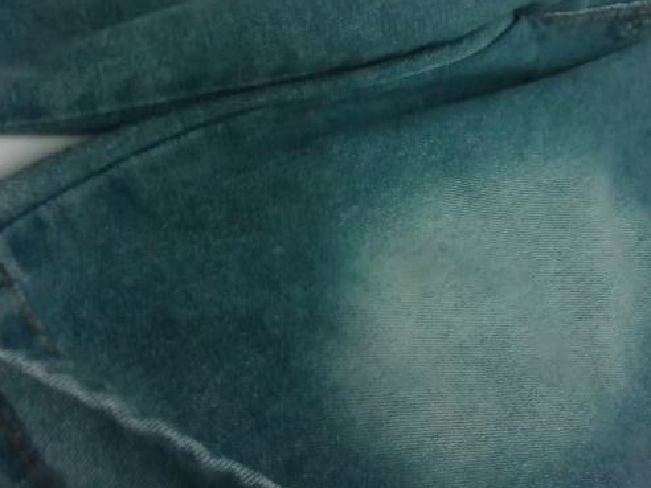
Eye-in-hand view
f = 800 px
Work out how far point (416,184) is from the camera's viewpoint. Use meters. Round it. 0.26
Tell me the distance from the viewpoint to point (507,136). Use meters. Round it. 0.28
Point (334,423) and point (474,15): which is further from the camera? point (474,15)
